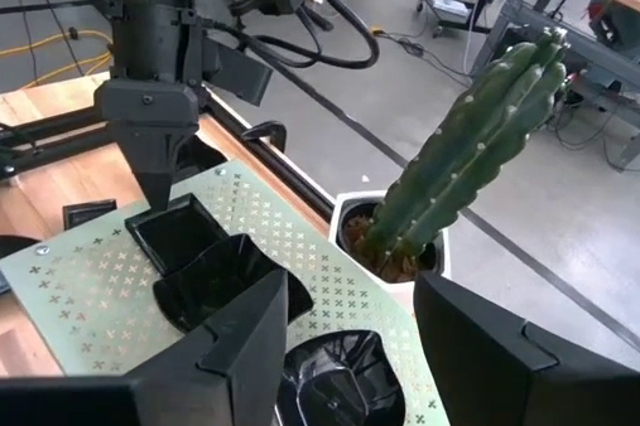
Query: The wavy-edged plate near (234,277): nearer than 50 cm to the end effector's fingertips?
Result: yep
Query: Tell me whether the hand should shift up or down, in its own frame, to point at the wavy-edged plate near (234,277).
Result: down
